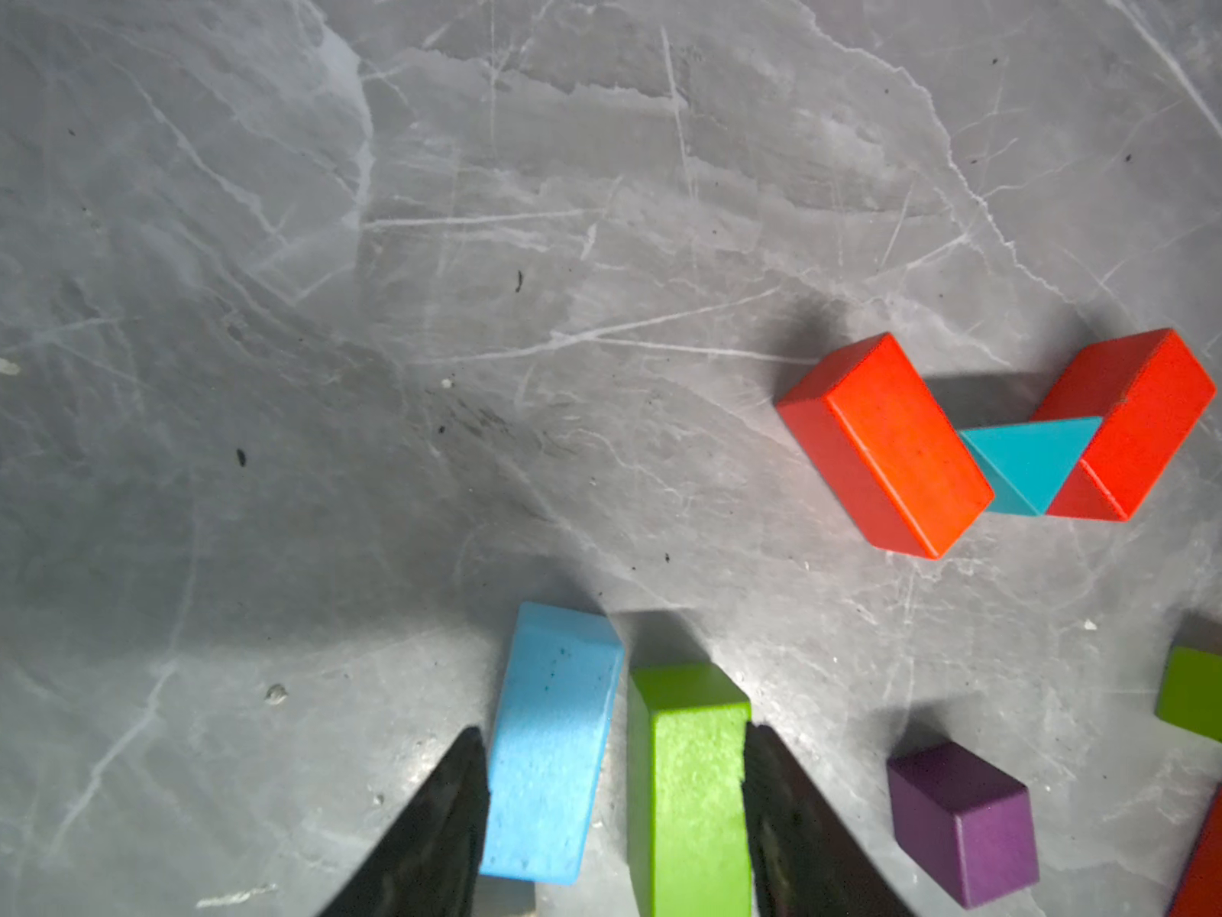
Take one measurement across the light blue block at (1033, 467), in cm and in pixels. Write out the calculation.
Actual size ≈ 2.7 cm
Opposite edges: (1030, 422), (1038, 514)
Size in the image = √((1038 - 1030)² + (514 - 422)²) = 92 px
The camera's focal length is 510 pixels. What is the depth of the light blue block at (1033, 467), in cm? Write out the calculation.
Distance from the camera = focal length × actual size / size in the image = 510 × 2.7 / 92 = 15.0 cm
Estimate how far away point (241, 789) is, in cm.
13.9
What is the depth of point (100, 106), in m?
0.14
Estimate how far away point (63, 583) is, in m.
0.13
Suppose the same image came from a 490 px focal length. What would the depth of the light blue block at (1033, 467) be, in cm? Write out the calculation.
Distance from the camera = focal length × actual size / size in the image = 490 × 2.7 / 92 = 14.4 cm
